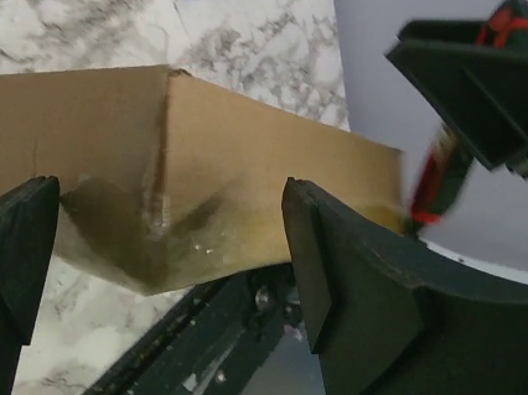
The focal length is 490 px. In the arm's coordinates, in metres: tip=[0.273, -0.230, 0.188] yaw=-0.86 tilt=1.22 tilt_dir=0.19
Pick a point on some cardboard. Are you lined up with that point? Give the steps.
Cardboard: at (172, 165)
Where the gripper would land if lowered vertically: (170, 190)
Gap right in the picture ≈ -0.008 m
Gap up in the picture ≈ 0.007 m
Picture right, in the arm's axes = (cos(yaw), sin(yaw)) = (cos(-0.86), sin(-0.86)) = (0.652, -0.758)
Picture up, in the arm's axes = (-sin(yaw), cos(yaw)) = (0.758, 0.652)
Move = gap right × picture right + gap up × picture up = -0.008 × (0.652, -0.758) + 0.007 × (0.758, 0.652) = (0.000, 0.011) m
Target = tip + move = (0.273, -0.230) + (0.000, 0.011) = (0.273, -0.219) m
Distance to move = √(0.000² + 0.011²) = 0.011 m
Lined up (within 0.02 m)? 0.011 < 0.02, so yes
